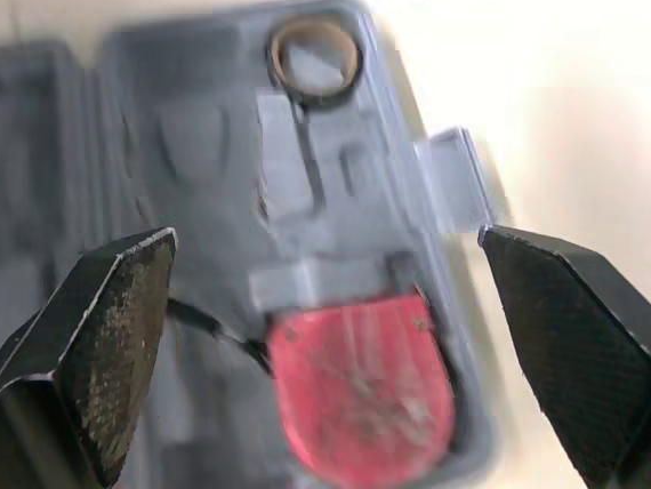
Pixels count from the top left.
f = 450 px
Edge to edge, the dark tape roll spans 4 cm.
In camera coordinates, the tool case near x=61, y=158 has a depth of 18 cm.
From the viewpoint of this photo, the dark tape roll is 20 cm away.
